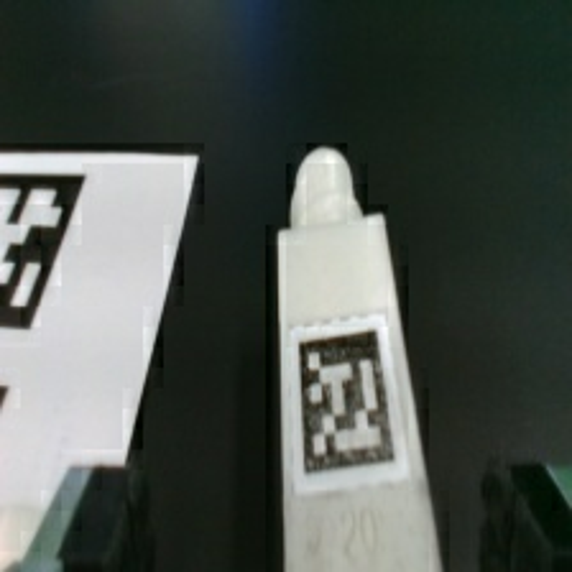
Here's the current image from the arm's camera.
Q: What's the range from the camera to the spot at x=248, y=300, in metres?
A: The camera is 0.147 metres from the spot at x=248, y=300.
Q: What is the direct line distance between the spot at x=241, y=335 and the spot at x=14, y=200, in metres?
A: Straight line: 0.116 metres.
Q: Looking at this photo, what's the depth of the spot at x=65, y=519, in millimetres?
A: About 71 millimetres from the camera.
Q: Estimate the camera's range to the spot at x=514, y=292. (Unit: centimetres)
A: 13.8 centimetres from the camera.
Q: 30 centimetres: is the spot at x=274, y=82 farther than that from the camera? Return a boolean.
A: False
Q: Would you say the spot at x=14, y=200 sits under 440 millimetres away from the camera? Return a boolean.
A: True
